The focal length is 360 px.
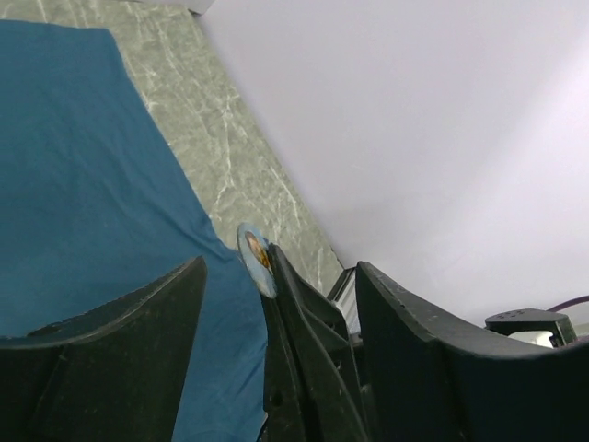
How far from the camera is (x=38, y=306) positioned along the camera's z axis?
1.296 feet

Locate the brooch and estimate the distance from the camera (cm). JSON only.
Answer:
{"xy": [255, 259], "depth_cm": 18.6}

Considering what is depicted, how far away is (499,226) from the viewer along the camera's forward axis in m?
0.741

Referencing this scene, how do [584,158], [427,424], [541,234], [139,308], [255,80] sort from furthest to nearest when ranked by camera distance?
[255,80]
[541,234]
[584,158]
[139,308]
[427,424]

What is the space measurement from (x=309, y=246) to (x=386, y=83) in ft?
1.244

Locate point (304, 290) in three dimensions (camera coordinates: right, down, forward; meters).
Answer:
(0.007, 0.041, 0.221)

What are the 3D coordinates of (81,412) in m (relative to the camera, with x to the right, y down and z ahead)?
(-0.039, 0.035, 0.066)

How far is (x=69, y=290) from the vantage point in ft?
1.390

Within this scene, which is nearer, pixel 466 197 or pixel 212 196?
pixel 212 196

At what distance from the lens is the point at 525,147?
0.657 meters

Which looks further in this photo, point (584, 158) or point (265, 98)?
point (265, 98)

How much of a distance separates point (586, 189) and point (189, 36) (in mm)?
827

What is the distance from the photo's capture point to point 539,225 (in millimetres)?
707

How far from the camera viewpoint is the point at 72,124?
494mm

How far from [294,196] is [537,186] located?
49.2 cm

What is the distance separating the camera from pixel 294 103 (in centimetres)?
81.8

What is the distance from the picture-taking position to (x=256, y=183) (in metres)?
0.758

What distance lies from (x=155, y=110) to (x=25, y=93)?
0.191 meters
